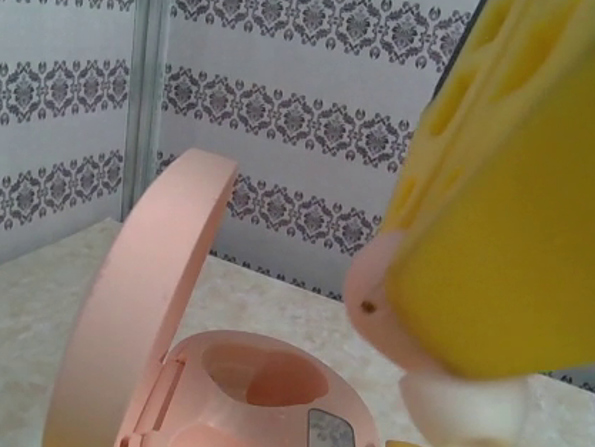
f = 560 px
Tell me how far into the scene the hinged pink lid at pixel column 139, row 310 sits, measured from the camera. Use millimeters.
64
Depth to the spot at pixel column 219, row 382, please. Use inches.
4.0
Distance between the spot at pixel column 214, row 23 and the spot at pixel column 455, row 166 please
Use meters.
0.799
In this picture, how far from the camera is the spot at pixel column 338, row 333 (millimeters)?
682
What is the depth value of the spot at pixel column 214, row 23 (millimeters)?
802
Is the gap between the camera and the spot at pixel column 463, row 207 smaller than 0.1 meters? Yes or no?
Yes
